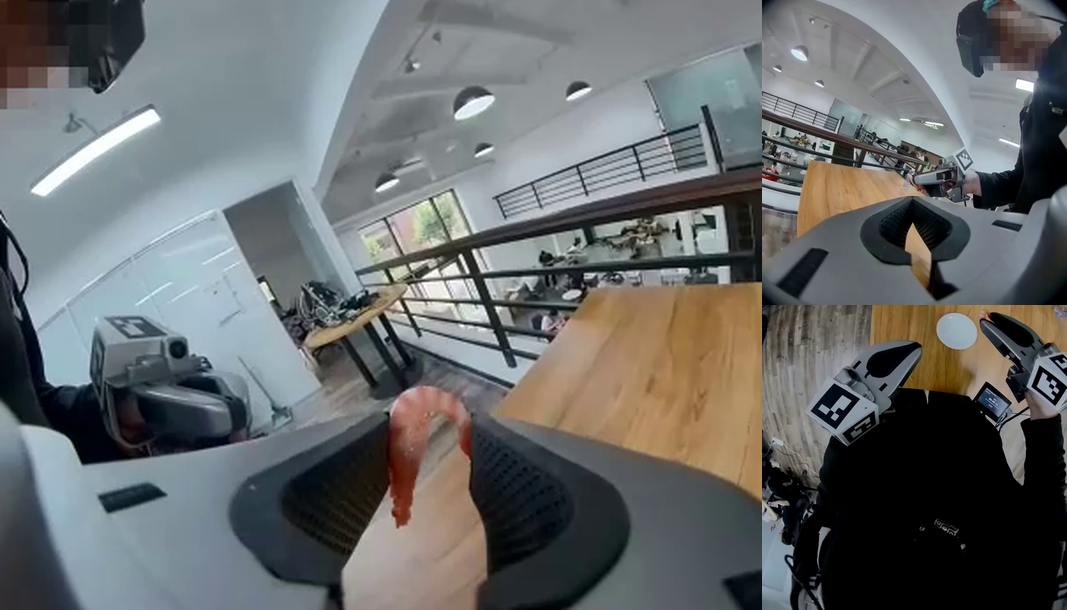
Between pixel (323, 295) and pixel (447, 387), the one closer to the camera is pixel (447, 387).
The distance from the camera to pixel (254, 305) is 275 cm.
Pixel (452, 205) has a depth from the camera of 686 cm.
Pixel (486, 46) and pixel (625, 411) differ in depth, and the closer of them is pixel (625, 411).
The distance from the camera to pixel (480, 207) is 670 cm.
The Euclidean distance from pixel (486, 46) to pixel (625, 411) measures 470 cm.
